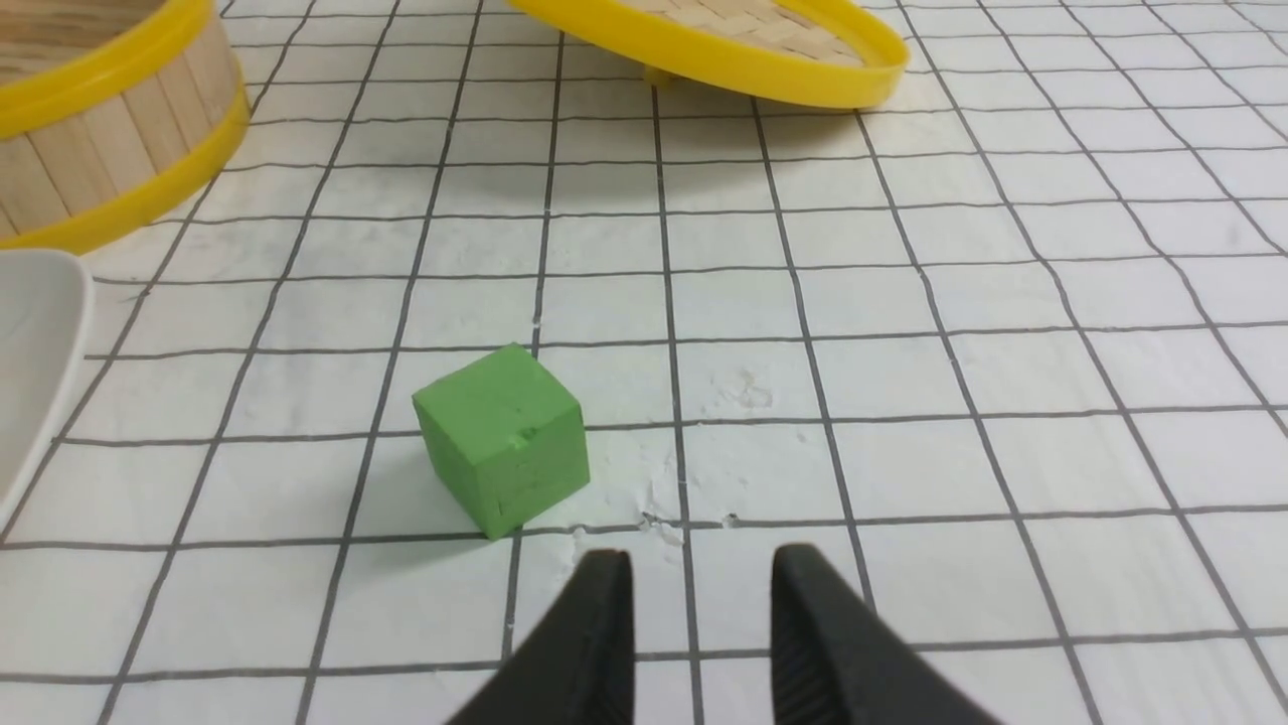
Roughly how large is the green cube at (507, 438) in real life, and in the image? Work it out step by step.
Real size ≈ 4.3 cm
Endpoints: (463, 369), (550, 506)
Size in pixels = √((550 - 463)² + (506 - 369)²) = 162 px
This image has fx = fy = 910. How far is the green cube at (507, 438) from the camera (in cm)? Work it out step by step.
Depth = focal length · real size / size in pixels = 910 · 4.3 / 162 = 24.2 cm
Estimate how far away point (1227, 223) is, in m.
0.339
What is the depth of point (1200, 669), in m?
0.212
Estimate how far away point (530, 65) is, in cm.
43.8
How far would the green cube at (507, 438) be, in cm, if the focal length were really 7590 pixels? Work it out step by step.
Depth = focal length · real size / size in pixels = 7590 · 4.3 / 162 = 201.5 cm
